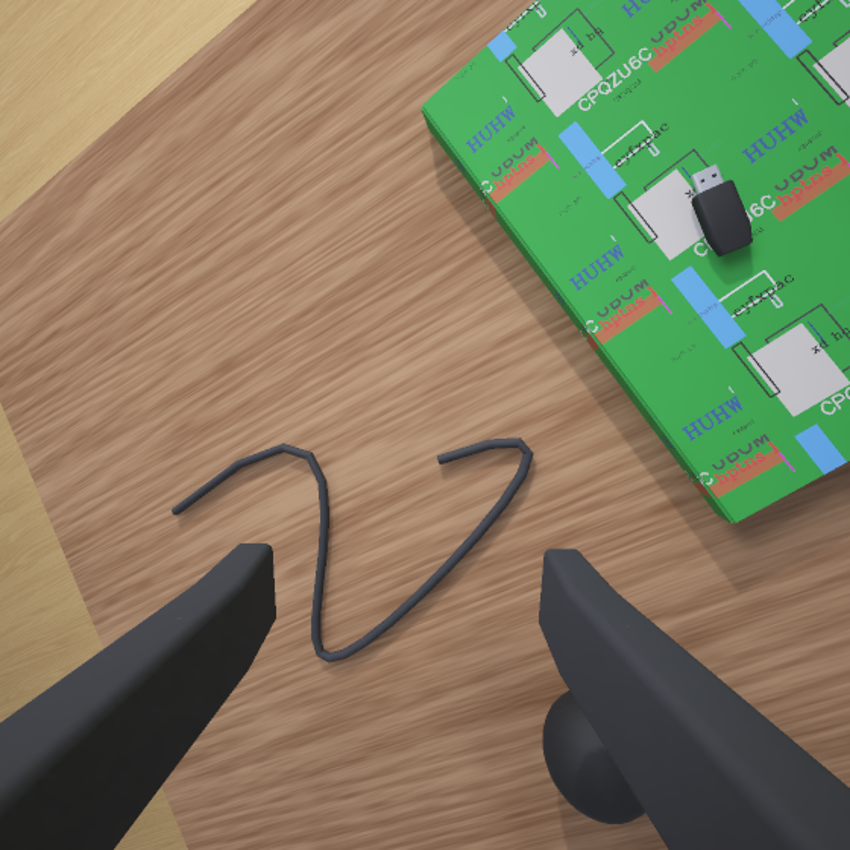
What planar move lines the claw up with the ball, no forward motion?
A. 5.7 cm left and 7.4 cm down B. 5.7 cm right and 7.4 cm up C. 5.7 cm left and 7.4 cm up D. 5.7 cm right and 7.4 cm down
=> D.
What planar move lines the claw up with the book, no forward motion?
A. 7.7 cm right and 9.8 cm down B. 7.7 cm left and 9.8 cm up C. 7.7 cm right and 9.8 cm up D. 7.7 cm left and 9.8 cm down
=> C.
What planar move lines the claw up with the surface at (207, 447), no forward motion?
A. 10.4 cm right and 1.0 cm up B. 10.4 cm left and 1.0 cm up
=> B.
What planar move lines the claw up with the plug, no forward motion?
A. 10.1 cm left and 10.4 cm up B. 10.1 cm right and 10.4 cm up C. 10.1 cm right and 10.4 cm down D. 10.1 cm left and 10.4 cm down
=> B.
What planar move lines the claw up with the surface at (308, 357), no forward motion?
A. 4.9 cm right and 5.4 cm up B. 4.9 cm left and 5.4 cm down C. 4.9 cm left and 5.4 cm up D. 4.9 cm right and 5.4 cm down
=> C.
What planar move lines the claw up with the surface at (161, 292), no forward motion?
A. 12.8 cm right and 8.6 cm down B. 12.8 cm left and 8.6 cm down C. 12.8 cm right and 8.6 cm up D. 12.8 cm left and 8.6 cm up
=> D.
